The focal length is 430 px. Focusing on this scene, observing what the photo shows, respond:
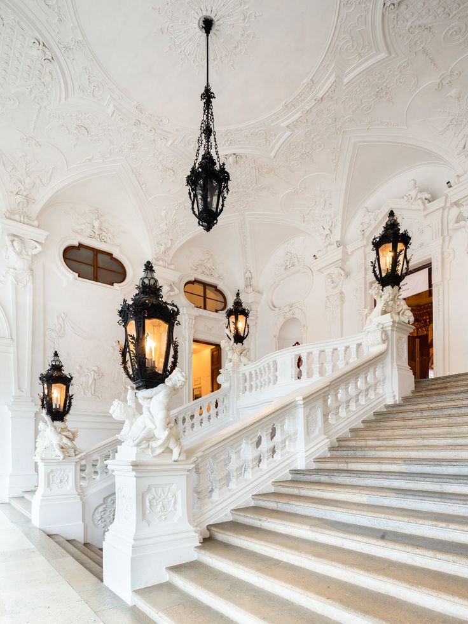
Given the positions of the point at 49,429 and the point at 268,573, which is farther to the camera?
the point at 49,429

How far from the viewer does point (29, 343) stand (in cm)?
1000

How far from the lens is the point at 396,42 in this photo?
26.2 feet

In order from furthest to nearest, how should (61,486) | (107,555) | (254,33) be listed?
(254,33) > (61,486) > (107,555)

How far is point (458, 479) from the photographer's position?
3.39m

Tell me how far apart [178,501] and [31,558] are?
7.50ft

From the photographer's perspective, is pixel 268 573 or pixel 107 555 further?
pixel 107 555

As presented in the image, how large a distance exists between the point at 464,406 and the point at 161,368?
3.36m

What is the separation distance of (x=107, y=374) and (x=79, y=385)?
2.61ft

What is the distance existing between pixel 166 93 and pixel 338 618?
9.68 meters

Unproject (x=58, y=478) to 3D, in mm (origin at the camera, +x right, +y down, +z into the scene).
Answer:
(-2737, 2594, 6664)

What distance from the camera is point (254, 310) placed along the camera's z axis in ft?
48.2

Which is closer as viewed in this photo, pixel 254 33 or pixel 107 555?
pixel 107 555

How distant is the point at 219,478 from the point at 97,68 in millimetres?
8231

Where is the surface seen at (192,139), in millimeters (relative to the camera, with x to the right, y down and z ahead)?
(-1020, -4284, 10641)

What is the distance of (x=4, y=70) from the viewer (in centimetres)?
829

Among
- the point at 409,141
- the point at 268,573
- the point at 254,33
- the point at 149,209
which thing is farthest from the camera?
the point at 149,209

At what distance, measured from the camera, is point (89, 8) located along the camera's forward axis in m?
7.54

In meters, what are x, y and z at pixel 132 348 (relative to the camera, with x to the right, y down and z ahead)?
(-0.89, 0.32, 3.75)

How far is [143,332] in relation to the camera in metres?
3.73

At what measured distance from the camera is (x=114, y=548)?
11.4 feet

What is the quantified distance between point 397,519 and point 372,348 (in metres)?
3.46

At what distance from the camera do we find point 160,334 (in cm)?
380
